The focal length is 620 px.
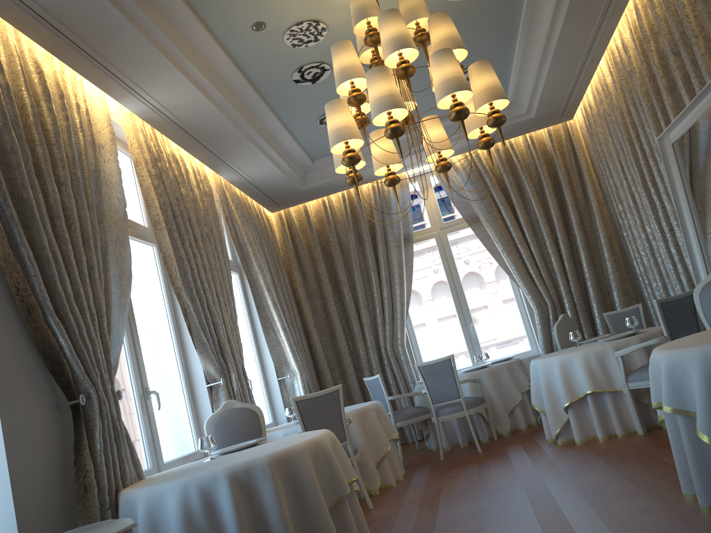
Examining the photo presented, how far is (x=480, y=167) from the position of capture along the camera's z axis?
31.5 feet

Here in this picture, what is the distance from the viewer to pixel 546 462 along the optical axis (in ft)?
17.6

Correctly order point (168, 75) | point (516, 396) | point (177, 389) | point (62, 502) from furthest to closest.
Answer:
point (516, 396), point (177, 389), point (168, 75), point (62, 502)

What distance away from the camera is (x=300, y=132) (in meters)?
7.91

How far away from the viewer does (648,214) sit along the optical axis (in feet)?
25.4

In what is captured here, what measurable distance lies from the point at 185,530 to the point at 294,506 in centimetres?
63

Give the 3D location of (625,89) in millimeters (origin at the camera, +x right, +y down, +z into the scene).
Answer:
(3196, -2096, 7276)

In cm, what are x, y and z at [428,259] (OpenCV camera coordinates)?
(194, -18, 1646)

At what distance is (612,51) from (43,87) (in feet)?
20.3

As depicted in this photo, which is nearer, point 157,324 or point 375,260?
point 157,324

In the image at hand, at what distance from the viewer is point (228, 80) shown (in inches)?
241

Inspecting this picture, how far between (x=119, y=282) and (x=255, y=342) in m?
3.87

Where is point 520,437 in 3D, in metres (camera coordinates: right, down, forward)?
(1.89, 1.96, 7.04)

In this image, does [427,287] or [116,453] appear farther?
[427,287]

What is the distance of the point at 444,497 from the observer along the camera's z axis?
5.10 m

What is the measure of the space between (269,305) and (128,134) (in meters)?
3.14

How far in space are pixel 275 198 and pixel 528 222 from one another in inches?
151

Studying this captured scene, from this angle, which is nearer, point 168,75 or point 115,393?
point 115,393

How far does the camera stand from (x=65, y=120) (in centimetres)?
477

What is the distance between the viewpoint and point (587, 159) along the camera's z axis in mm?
9535

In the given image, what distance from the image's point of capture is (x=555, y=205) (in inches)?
366

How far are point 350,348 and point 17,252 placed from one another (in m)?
6.46

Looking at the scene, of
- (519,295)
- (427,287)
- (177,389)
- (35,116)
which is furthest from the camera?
(427,287)
